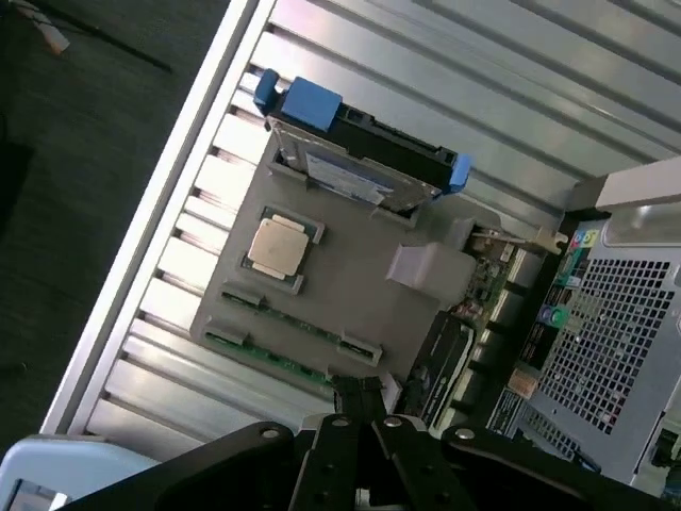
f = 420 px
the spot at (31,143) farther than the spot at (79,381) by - 82.6 centimeters
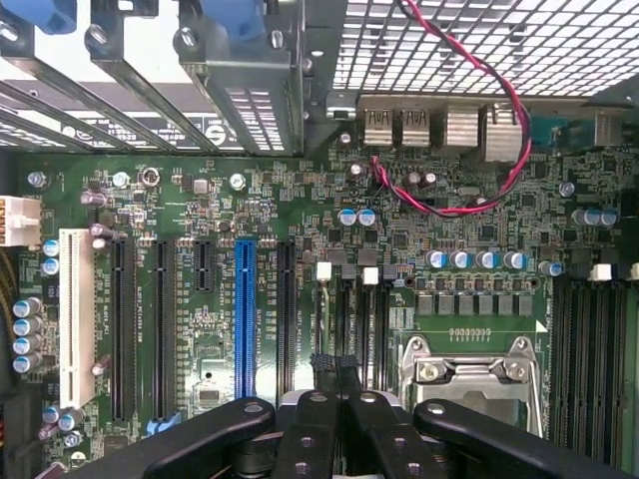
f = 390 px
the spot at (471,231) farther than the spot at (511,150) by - 3.0 centimeters
